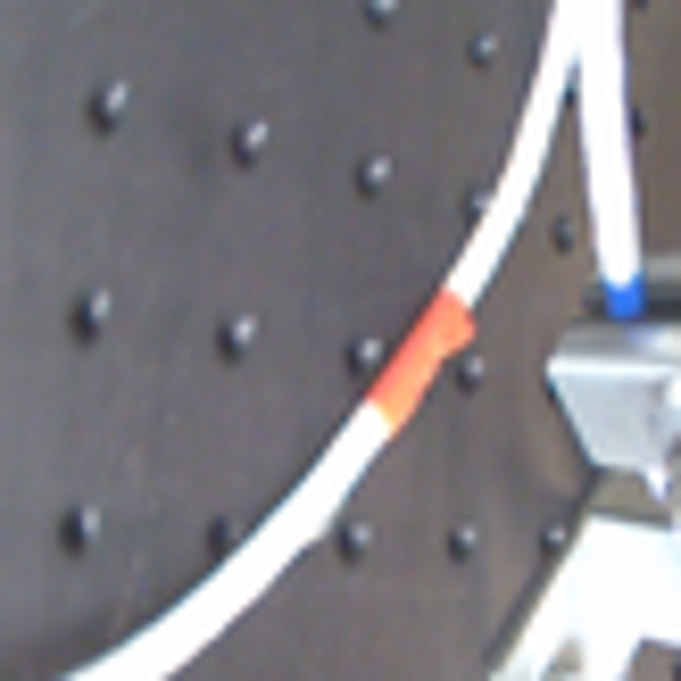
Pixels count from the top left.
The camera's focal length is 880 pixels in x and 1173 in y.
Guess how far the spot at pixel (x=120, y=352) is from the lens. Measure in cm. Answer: 13.0 centimeters.
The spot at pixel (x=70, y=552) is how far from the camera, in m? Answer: 0.125 meters.
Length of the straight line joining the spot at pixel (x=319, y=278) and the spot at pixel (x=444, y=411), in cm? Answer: 3.1 centimeters.
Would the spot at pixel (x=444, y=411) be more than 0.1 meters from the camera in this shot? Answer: Yes.
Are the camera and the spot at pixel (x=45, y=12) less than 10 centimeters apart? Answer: No.
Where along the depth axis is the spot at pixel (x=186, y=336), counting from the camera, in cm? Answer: 13.5 centimeters.
